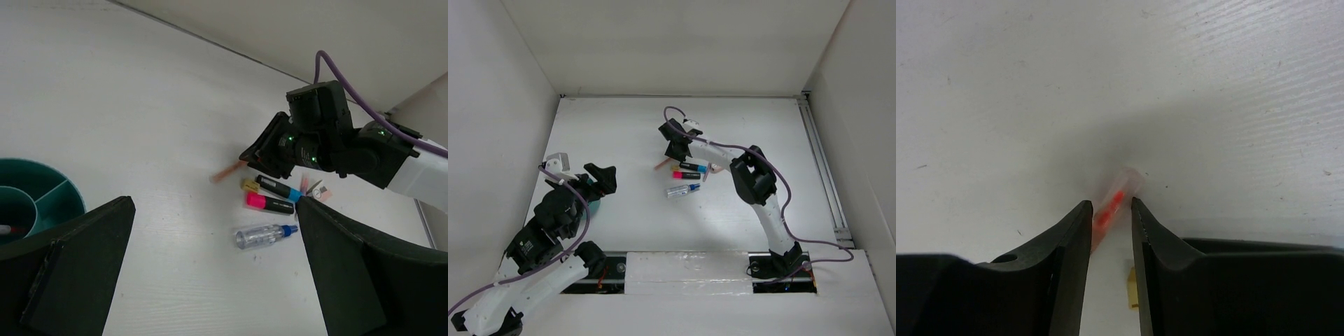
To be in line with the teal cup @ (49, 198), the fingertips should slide 0.19 m to the left.
